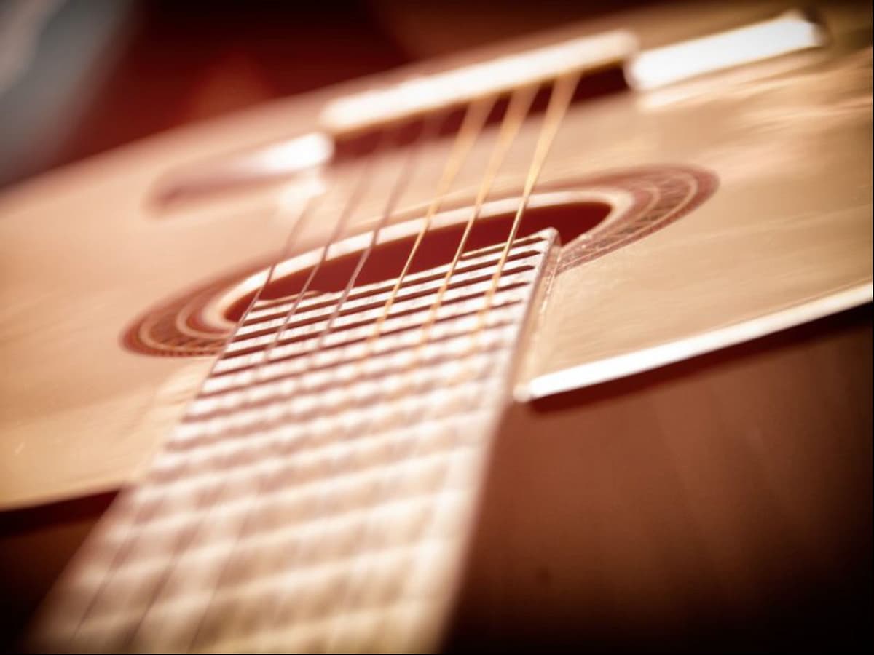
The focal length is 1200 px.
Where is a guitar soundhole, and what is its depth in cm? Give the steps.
Location: (555, 205)
Edges: (122, 336), (712, 179)
Size in pixels = √((712 − 122)² + (336 − 179)²) = 611 px
Actual size ≈ 12.7 cm
Depth = focal length × actual size ÷ size in pixels = 1200 × 12.7 ÷ 611 = 24.9 cm
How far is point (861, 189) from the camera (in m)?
0.226
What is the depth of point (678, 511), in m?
0.205
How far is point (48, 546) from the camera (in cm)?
20.3
